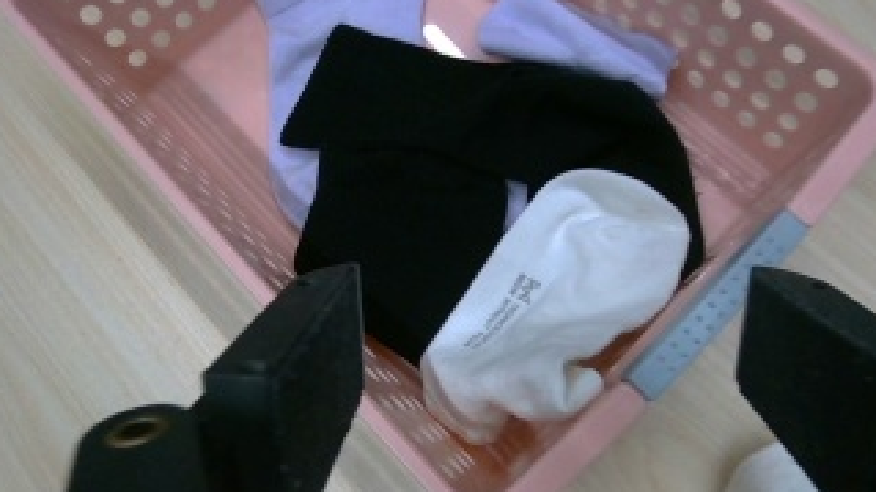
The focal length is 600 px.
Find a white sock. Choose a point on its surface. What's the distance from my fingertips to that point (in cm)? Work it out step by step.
Where the fingertips would meet: pixel (545, 312), depth ≈ 11.2 cm
White sock: pixel (578, 276), depth ≈ 25.2 cm
Ahead = object depth - fingertip depth = 25.2 - 11.2 = 14.0 cm
Right of the fingertips ≈ 2.5 cm
Down from the fingertips ≈ -0.5 cm
Straight-line distance = √(ahead² + right² + down²) = √(14.0² + 2.5² + (-0.5)²) = 14.2 cm
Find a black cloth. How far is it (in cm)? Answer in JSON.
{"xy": [429, 125], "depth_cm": 27.0}
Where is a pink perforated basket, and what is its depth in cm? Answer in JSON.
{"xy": [133, 12], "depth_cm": 27.9}
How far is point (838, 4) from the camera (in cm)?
30.9
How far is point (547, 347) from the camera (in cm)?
19.8
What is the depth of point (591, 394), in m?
0.189
